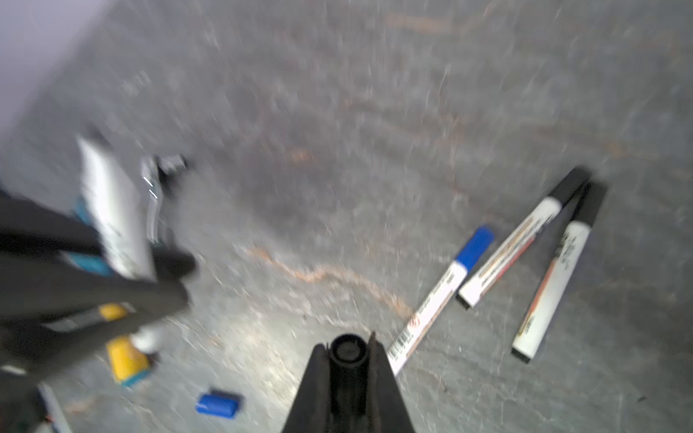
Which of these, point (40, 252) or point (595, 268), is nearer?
point (40, 252)

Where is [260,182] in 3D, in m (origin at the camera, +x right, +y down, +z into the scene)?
(-0.089, -0.034, 0.299)

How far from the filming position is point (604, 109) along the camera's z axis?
234 millimetres

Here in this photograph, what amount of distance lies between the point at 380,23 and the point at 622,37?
21.5 centimetres

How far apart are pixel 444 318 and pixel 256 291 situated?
6.66 inches

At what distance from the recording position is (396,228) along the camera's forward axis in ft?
0.85

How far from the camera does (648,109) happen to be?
227mm

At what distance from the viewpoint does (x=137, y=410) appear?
0.29 metres

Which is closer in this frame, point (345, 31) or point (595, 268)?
point (595, 268)

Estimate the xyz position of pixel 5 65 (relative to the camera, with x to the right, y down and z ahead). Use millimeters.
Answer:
(-493, -205, 403)

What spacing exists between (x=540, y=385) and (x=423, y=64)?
0.27m

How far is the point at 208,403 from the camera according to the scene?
10.46 inches

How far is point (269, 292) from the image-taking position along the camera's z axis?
0.28 metres

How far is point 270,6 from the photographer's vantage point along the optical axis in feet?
1.11

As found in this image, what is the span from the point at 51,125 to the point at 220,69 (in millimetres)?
266

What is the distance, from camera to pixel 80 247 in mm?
126

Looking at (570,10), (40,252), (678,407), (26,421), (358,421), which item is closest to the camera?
(358,421)

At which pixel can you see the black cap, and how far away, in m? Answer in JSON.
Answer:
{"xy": [347, 356], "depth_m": 0.088}
